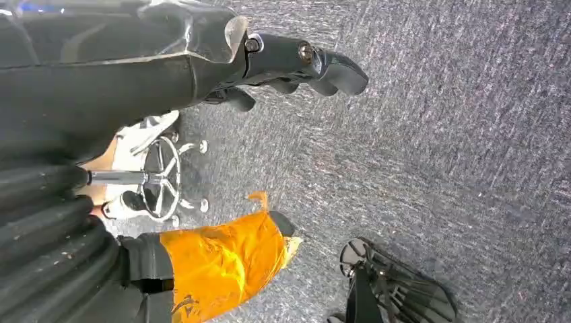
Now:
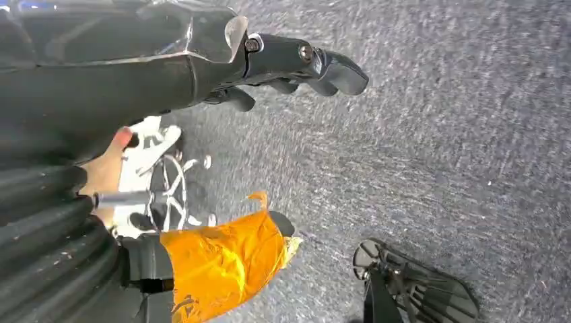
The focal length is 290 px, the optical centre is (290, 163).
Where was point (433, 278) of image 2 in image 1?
[415, 281]
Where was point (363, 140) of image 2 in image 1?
[360, 140]
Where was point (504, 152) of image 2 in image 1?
[497, 165]
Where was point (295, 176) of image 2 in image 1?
[290, 169]
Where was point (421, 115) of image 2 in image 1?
[420, 120]
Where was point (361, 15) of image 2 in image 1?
[370, 13]
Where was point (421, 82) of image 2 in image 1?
[423, 87]
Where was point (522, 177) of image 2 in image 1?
[511, 192]
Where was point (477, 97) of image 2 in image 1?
[477, 109]
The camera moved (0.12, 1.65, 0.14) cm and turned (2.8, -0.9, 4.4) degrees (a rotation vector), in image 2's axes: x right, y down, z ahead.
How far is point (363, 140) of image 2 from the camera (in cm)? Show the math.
Same point in image 1: (360, 140)
Lens distortion: small
Without the rotation = (360, 140) rotated by (-2.8, 0.9, -4.4) degrees = (363, 149)
Shift in y = 149 - 140 = 9 px, too small to triangulate
Depth ~ 57.5 cm
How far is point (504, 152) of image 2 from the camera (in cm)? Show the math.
Same point in image 1: (497, 165)
Lens distortion: small
Without the rotation = (497, 165) rotated by (-2.8, 0.9, -4.4) degrees = (504, 163)
Shift in y = 163 - 152 = 11 px
Pixels from centre = 163 - 163 = 0 px
Depth = (focal length * move down - pixels from centre * move ahead) / shift = (290 * 1.65 - 0 * 0.14) / 11 = (478.5 - 0) / 11 = 478.5 / 11 = 43.5 cm
